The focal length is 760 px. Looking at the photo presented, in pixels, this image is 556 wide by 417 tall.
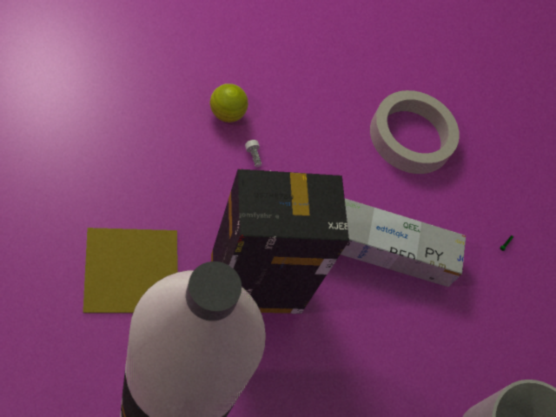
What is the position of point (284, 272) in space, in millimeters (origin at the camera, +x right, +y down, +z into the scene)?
(6, 57, 669)

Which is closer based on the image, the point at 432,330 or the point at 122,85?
the point at 432,330

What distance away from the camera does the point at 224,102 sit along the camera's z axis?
2.702 ft

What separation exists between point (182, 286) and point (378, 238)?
0.366 meters

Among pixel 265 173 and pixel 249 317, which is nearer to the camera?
pixel 249 317

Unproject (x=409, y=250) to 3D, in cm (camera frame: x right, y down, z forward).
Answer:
(13.6, 4.4, 78.4)

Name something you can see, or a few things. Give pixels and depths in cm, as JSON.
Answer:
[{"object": "tile", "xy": [125, 267], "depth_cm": 74.7}, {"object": "bottle", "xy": [192, 345], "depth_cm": 44.4}, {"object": "ball", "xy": [228, 102], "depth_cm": 82.4}, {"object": "bolt", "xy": [253, 149], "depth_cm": 83.4}]

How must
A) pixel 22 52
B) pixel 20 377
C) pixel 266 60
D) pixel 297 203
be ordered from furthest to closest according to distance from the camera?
pixel 266 60, pixel 22 52, pixel 20 377, pixel 297 203

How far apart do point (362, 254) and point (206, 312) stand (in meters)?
0.400

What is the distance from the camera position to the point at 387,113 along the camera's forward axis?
88.2 cm

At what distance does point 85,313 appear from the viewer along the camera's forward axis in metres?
0.719

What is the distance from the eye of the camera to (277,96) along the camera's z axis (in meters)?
0.890

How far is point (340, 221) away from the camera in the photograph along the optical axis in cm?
62.6

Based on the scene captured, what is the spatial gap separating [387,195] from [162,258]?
26.8 centimetres

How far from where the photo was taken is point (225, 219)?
2.250 feet

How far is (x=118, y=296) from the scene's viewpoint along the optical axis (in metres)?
0.731

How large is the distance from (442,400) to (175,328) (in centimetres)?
39.9

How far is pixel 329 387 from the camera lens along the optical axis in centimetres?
73.4
